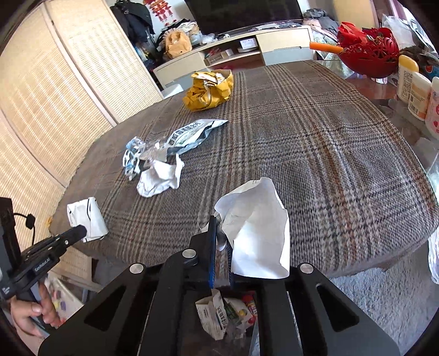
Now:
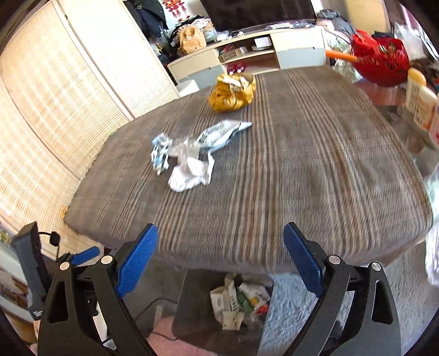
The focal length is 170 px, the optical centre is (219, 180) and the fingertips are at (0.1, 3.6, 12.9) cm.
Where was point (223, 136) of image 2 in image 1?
[193, 135]
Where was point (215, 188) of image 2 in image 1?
[184, 192]
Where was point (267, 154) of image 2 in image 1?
[243, 152]
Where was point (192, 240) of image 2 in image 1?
[158, 252]
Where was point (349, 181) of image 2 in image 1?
[341, 179]
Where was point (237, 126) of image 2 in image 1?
[210, 123]
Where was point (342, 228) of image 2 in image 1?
[334, 236]
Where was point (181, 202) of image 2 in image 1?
[149, 209]
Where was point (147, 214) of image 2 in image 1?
[117, 223]
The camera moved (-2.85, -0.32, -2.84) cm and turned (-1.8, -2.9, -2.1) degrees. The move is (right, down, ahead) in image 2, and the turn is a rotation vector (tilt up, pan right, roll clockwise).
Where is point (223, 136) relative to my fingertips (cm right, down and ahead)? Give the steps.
Same point in image 1: (193, 135)
Lens distortion: small
Without the rotation = (193, 135) rotated by (1.8, 2.9, 2.1) degrees = (203, 129)
Shift in x = 203 - 223 = -20 px
Pixels from centre = 203 - 219 = -16 px
Depth = (focal length * move right - pixels from centre * move ahead) / shift = (170 * (-2.85) - (-16) * (-2.84)) / (-20) = (-484.5 - 45.44) / (-20) = -529.94 / (-20) = 26.5 cm
Right of the camera ≈ 0.6 cm
Down from the camera ≈ -7.1 cm
From the fingertips = (right, down, depth) - fingertips = (0.6, -7.1, 26.5) - (0.1, 3.6, 12.9) = (0.5, -10.7, 13.6) cm
Between the fingers? no
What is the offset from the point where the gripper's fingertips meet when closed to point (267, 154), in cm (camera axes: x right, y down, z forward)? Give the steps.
Same point in image 1: (243, 152)
Lens distortion: too large to triangulate
Depth by eye ≈ 24.0 cm
Right of the camera ≈ 7.1 cm
Down from the camera ≈ -3.8 cm
From the fingertips = (right, down, depth) - fingertips = (7.1, -3.8, 24.0) - (0.1, 3.6, 12.9) = (7.0, -7.4, 11.1) cm
Between the fingers? no
